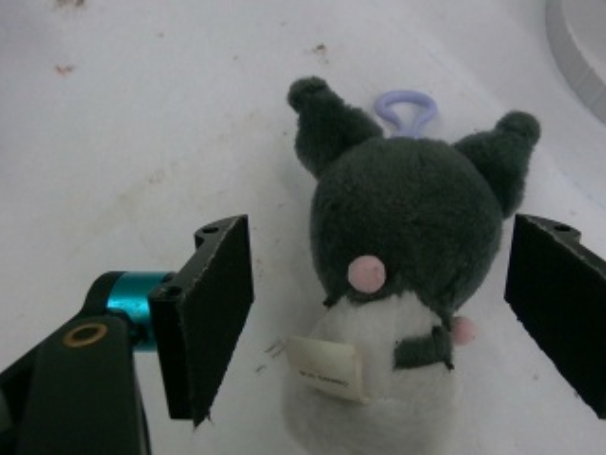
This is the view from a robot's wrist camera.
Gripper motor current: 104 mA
Judging from the image, how far is the small white tag at (324, 363) from the point at (508, 156), in m? 0.099 m
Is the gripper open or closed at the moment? The gripper is open, with its jaws spread wide apart.
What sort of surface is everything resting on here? It's a white surface with some smudges and small marks on it.
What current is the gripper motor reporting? The gripper motor is reporting a current of 104 mA.
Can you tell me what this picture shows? A dark grey and white plush toy with a purple clip lies on a white surface, with the black jaws of a gripper on either side of it.
Compute the depth of the point at (118, 296) in camera coordinates. I need it in m. 0.082 m
Report the depth value at the small white tag at (324, 363). I need it in m. 0.078 m
